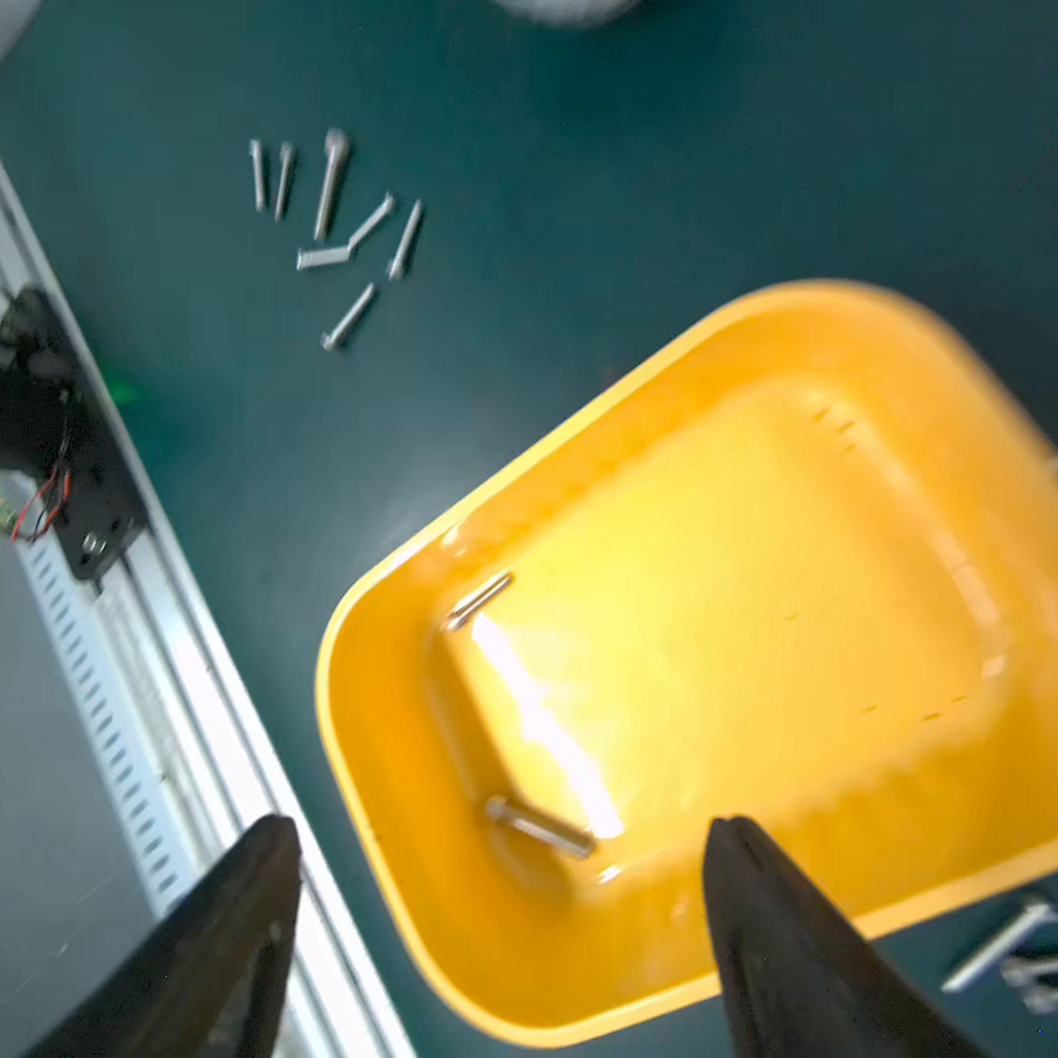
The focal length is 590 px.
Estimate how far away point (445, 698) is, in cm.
28.8
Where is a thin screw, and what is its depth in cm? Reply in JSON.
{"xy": [1039, 912], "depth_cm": 19.9}
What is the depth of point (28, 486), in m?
0.410
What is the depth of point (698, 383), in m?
0.229
